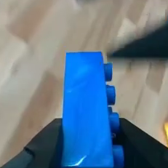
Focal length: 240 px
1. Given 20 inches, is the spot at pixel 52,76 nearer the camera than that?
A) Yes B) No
A) Yes
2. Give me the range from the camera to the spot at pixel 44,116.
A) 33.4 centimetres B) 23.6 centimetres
A) 33.4 centimetres
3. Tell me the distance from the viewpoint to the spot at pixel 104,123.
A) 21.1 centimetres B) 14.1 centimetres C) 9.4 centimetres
C) 9.4 centimetres
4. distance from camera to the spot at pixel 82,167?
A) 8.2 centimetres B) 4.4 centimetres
A) 8.2 centimetres
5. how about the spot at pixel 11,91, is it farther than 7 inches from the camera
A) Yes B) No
A) Yes
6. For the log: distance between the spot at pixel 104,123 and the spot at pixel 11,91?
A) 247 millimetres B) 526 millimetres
A) 247 millimetres
